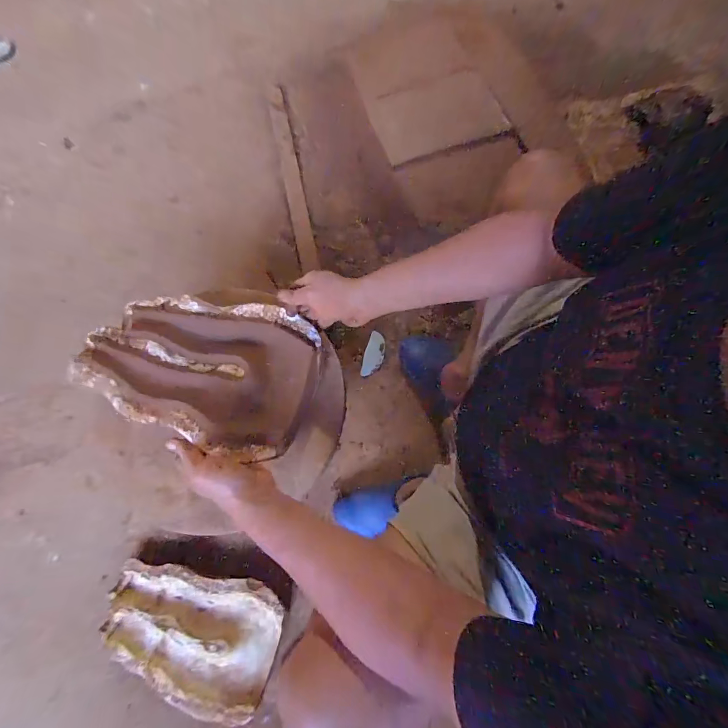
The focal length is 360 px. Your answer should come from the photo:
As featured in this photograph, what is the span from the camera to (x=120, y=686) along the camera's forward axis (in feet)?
2.238

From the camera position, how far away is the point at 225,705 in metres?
0.650

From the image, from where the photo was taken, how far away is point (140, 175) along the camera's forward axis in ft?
3.396

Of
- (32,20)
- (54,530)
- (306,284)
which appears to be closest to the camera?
(306,284)

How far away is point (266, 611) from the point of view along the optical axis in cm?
70.1

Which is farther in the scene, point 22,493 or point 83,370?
point 22,493

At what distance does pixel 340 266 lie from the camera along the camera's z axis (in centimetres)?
104.3

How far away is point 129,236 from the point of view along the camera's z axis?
43.65 inches

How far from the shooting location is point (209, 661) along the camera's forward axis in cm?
68.1

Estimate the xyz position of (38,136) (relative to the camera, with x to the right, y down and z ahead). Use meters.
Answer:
(-0.995, -0.696, 1.101)

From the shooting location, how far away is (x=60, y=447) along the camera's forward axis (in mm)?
826

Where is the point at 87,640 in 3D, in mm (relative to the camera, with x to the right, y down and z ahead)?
(-560, 560, 730)

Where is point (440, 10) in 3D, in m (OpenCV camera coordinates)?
(0.225, -1.040, 1.059)

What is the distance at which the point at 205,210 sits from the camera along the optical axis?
1124mm

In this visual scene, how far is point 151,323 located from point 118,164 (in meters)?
0.825

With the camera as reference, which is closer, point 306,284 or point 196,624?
point 306,284

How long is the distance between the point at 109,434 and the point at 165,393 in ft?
0.505

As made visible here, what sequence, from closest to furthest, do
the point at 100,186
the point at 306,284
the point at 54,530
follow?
the point at 306,284 → the point at 54,530 → the point at 100,186

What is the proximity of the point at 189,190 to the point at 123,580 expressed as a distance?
1.017 m

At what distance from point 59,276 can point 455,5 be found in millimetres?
1375

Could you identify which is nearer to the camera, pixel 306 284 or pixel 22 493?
pixel 306 284

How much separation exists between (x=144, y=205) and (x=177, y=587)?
3.356 feet

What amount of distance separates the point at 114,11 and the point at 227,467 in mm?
1961
